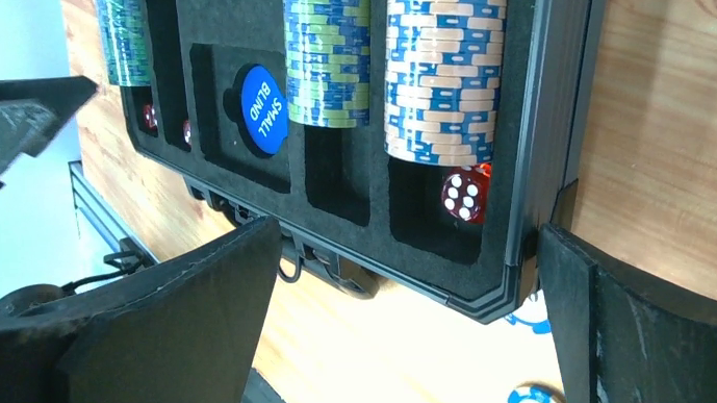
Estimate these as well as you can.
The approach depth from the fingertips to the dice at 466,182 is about 1.3 centimeters.
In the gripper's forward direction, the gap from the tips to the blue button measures 9.1 centimeters.
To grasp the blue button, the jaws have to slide left.
